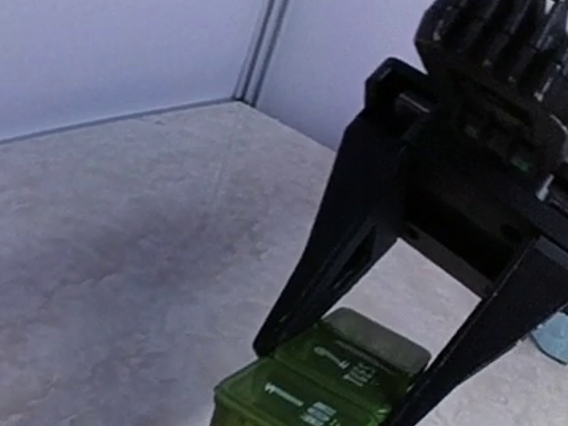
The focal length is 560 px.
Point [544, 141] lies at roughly 10.7 centimeters from the camera.
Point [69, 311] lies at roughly 34.5 centimeters from the camera.
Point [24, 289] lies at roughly 34.8 centimeters from the camera.
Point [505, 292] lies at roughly 14.8 centimeters from the camera.
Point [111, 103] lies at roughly 66.6 centimeters from the camera.
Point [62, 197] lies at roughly 46.0 centimeters from the camera.
